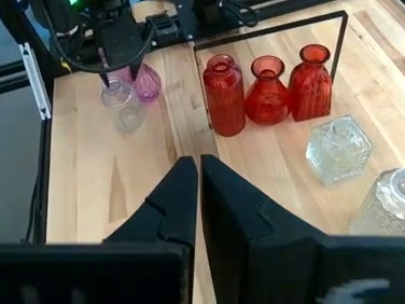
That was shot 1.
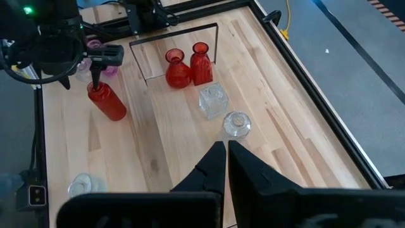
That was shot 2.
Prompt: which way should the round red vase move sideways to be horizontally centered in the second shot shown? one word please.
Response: Right.

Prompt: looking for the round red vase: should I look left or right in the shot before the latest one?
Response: Right.

